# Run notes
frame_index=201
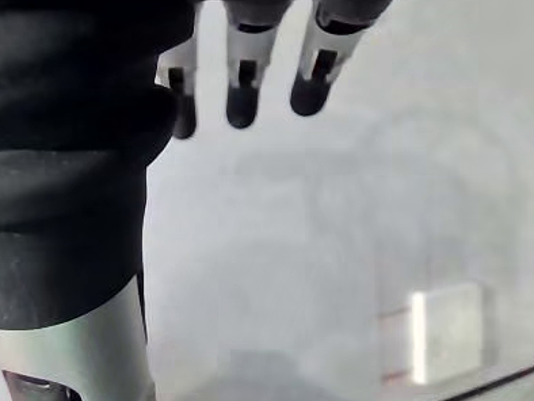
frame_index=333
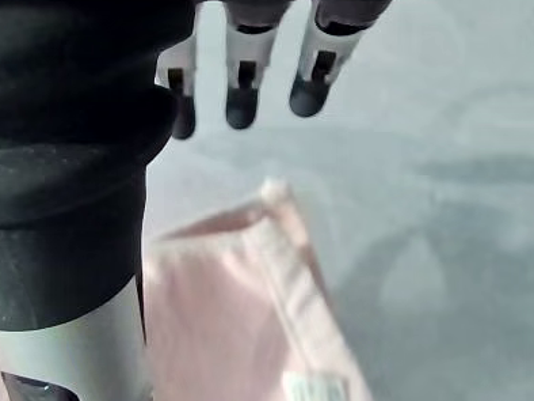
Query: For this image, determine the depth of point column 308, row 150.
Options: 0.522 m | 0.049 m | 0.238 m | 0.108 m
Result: 0.238 m
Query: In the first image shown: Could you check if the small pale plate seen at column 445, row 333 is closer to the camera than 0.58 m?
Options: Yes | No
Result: Yes
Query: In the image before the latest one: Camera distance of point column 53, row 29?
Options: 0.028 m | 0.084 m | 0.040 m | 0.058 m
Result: 0.040 m
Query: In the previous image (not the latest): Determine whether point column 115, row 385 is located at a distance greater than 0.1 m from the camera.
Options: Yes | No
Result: No
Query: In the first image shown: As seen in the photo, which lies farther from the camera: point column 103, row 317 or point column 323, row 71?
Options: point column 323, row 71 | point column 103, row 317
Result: point column 323, row 71
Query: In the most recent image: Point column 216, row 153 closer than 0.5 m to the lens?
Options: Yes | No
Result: Yes
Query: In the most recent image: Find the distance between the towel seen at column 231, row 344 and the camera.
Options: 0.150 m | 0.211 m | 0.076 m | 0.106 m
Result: 0.211 m
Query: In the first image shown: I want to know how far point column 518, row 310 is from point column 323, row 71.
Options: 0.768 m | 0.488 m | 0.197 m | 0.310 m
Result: 0.488 m
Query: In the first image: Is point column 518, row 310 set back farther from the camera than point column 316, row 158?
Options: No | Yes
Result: Yes
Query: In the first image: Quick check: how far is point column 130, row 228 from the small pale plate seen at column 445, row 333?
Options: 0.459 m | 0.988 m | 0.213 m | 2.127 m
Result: 0.459 m
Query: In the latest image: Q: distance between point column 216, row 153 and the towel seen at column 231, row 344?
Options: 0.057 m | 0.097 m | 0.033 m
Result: 0.097 m
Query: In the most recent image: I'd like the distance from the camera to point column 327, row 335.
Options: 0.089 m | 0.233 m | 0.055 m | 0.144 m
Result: 0.233 m
